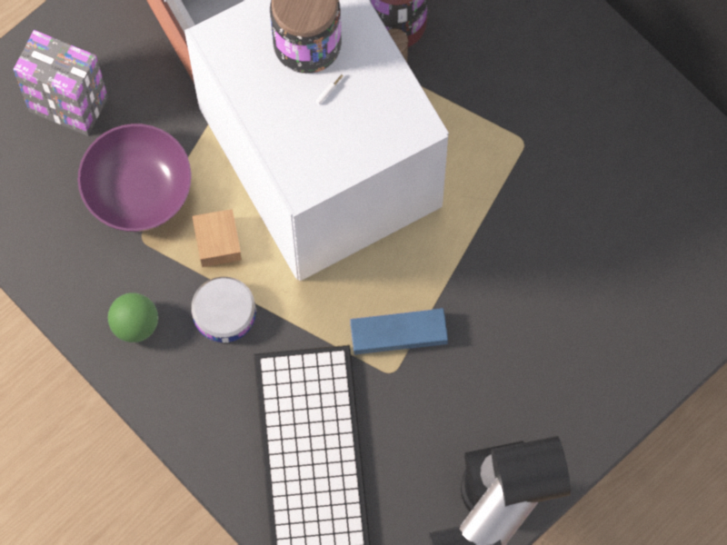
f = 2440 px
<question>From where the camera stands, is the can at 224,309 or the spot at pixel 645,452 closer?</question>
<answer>That's the can at 224,309.</answer>
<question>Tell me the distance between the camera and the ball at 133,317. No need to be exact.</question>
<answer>3.2 m.</answer>
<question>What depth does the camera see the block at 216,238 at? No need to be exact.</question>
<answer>3.3 m.</answer>
